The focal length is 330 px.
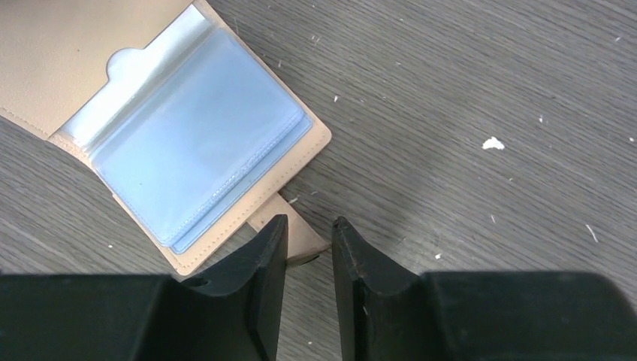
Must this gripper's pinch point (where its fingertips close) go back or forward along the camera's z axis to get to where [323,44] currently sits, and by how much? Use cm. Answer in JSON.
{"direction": "forward", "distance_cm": 1.9}

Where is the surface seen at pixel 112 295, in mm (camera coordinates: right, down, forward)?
(-20, 11, 32)

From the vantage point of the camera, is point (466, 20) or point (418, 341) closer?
point (418, 341)

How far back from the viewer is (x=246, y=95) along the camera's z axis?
16.4cm

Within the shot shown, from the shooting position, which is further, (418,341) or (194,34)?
(194,34)

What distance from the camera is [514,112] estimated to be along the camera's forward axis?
0.163 meters

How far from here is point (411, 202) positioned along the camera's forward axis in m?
0.163

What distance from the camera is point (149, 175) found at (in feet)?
0.543

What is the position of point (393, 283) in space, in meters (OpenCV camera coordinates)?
(0.018, 0.022, 0.073)

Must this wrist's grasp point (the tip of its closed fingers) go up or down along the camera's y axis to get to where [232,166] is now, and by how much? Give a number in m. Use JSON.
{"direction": "up", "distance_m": 0.027}

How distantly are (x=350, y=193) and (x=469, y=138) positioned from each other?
0.218 ft

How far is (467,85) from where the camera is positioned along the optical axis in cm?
16.4

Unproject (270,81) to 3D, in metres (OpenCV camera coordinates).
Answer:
(-0.023, -0.052, 0.164)

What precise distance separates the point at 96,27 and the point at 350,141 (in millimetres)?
134

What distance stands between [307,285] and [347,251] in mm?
74

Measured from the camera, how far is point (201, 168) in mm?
164

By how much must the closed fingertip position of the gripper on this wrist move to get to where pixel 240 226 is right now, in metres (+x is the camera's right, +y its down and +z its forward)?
(-0.035, 0.003, 0.017)

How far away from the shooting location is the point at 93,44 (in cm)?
15.5

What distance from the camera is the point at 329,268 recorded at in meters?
0.164

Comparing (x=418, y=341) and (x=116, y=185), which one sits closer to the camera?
(x=418, y=341)

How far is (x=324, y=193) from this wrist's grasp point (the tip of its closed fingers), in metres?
0.023

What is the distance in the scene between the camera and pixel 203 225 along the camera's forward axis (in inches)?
6.49

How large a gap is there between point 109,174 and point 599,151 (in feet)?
0.816

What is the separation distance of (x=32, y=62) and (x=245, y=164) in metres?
0.107

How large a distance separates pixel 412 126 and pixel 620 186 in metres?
0.107
